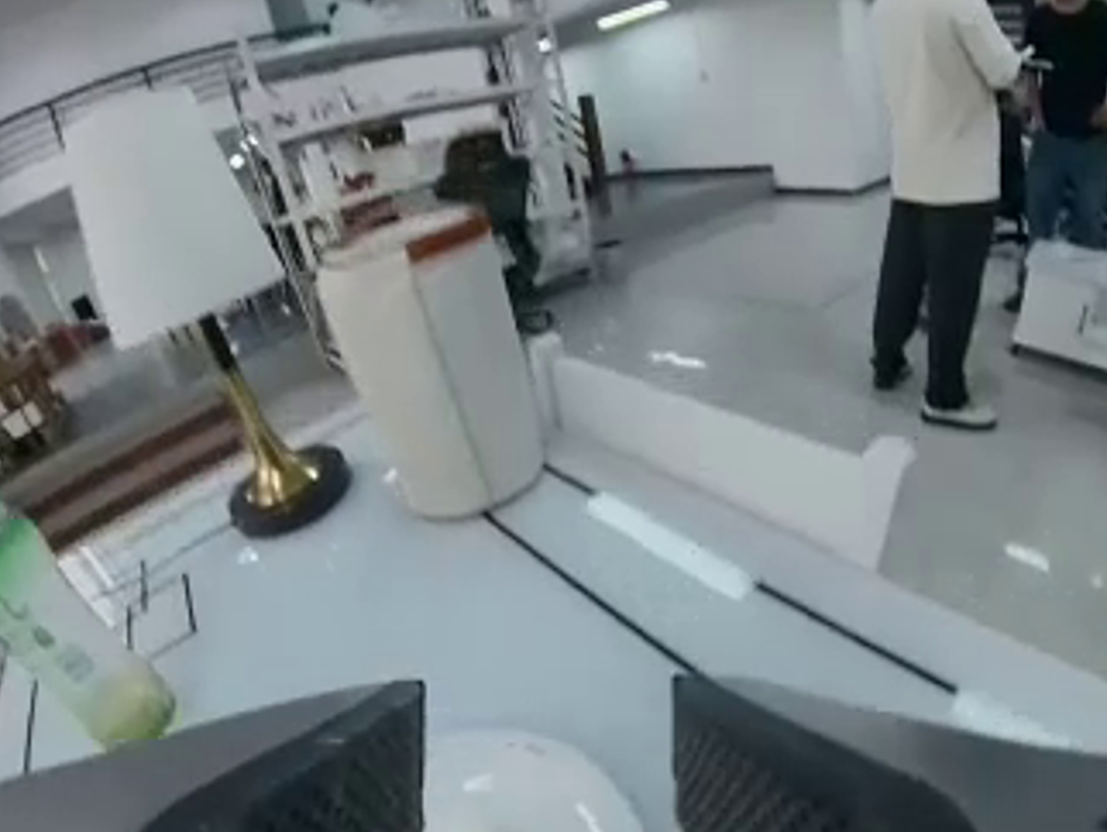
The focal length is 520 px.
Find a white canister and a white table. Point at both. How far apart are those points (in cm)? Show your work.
White canister: at (441, 366), depth ≈ 36.0 cm
White table: at (293, 610), depth ≈ 36.9 cm
Gap across the image ≈ 22.1 cm
Depth gap = 36.9 - 36.0 = 0.9 cm
Distance = √(gap across the image² + depth gap²) = √(22.1² + 0.9²) = 22.1 cm
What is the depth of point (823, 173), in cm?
528.2
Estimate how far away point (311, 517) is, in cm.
46.2
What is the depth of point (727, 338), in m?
2.602
